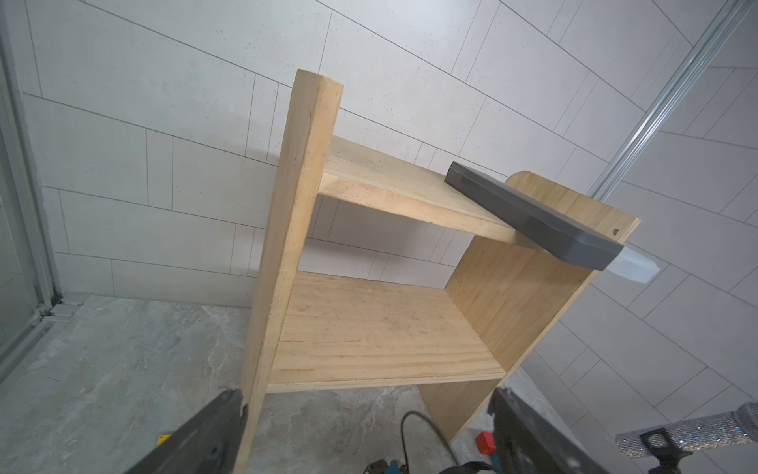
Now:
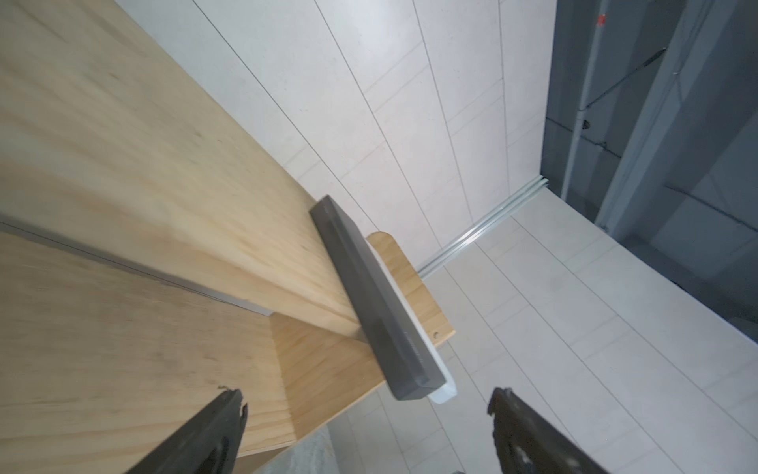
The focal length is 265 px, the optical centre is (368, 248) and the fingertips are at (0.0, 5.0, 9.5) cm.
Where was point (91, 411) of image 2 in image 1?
[368, 346]
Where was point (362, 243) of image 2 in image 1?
[496, 181]
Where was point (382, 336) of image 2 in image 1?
[536, 225]
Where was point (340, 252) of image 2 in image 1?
[479, 191]
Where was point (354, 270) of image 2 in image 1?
[494, 195]
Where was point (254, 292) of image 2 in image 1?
[433, 215]
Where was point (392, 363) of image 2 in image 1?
[552, 242]
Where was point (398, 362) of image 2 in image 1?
[555, 235]
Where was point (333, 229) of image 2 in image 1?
[467, 180]
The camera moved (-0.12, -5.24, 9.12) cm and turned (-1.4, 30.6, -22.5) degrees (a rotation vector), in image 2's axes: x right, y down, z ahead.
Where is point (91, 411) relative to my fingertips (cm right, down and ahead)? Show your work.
Match in image 1: (368, 346)
Lens distortion: small
With the camera's turn undone = (368, 346) rotated by (1.4, -30.6, 22.5) degrees = (168, 317)
Shift in y = 317 − 411 = -94 px
Pixels from centre = 317 − 248 = 69 px
Depth = (focal length × move down − pixels from centre × move ahead) ÷ shift = (265 × (-5.24) − 69 × 9.12) ÷ (-94) = (-1388.6 − 629.28) ÷ (-94) = -2017.88 ÷ (-94) = 21.5 cm
Right of the camera ≈ -22.6 cm
Down from the camera ≈ 12.3 cm
Offset = (right, down, depth) − fingertips = (-22.6, 12.3, 21.5) − (0.0, 5.0, 9.5) = (-22.6, 7.3, 12.0) cm
Is that point where the fingertips would close? no
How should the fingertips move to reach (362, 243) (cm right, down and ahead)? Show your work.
Match in image 1: (496, 181)
Lens distortion: small, but non-square pixels can throw off triangulation
Estimated depth ≈ 27.7 cm
Right of the camera = (x − centre x) × depth ÷ focal length = (362 − 368) × 27.7 ÷ 265 = -0.6 cm
Down from the camera = (y − centre y) × depth ÷ focal length = (243 − 248) × 27.7 ÷ 265 = -0.5 cm
Offset = (right, down, depth) − fingertips = (-0.6, -0.5, 27.7) − (0.0, 5.0, 9.5) = (-0.6, -5.5, 18.2) cm
Is that point where the fingertips would close? no
